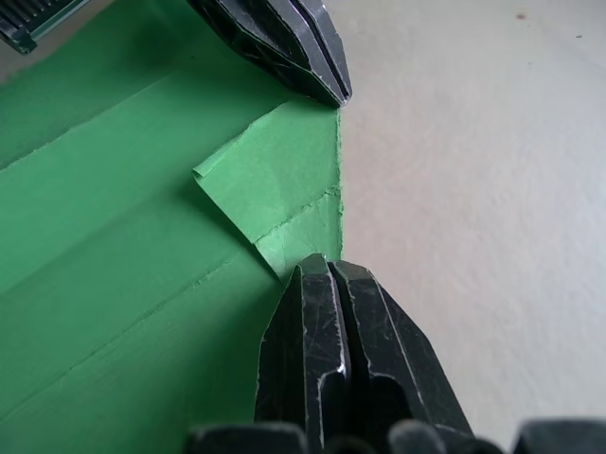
Q1. Could you tell me how far apart the spot at (x=51, y=337) and the spot at (x=519, y=37) really are (m)? Number only.
A1. 0.190

Q2. How far off is the spot at (x=51, y=337) from whoever took this picture (m)? Number only.
A2. 0.098

Q3. Distance of the spot at (x=519, y=37) from the lens (m)? Number only.
A3. 0.145

Q4. What's the range from the camera to the spot at (x=567, y=64) (m)? Number only.
A4. 0.139

Q5. Pick the farther one: the spot at (x=583, y=409) or the spot at (x=65, y=223).
A5. spot at (x=65, y=223)

Q6. Camera distance of the spot at (x=306, y=42) (m)? Number only.
A6. 0.111

Q7. Determine the distance from the spot at (x=306, y=42) to the spot at (x=583, y=409). Use m. Number only.
A7. 0.122

